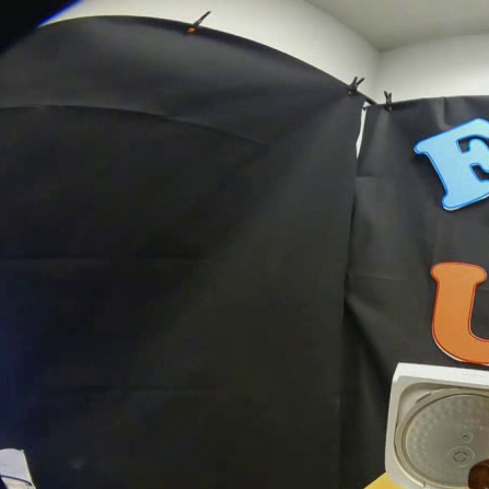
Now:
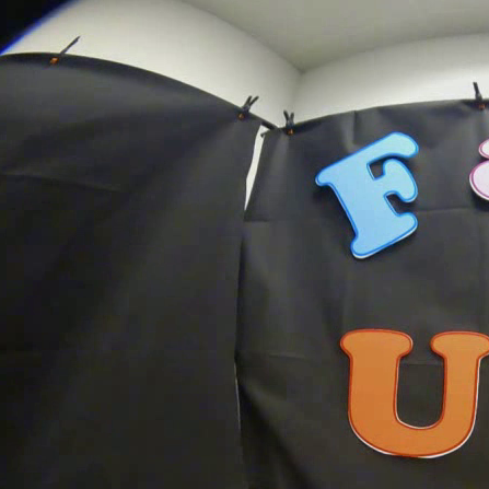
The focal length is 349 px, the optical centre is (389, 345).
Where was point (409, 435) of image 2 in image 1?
[477, 346]
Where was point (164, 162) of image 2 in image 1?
[293, 123]
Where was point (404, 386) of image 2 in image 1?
[477, 307]
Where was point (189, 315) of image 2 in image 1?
[313, 242]
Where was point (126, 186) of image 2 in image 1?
[265, 139]
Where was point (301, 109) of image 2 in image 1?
[394, 89]
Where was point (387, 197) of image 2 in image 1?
[472, 167]
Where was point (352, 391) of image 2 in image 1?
[436, 307]
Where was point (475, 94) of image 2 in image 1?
out of view
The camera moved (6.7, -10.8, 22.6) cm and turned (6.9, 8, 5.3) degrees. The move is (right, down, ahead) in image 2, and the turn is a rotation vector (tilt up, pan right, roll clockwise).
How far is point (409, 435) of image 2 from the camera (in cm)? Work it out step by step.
In image 1: (477, 346)
Lens distortion: too large to triangulate
Depth ~ 67.9 cm
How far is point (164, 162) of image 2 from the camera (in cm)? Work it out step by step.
In image 1: (293, 123)
Lens distortion: too large to triangulate
Depth ~ 54.5 cm
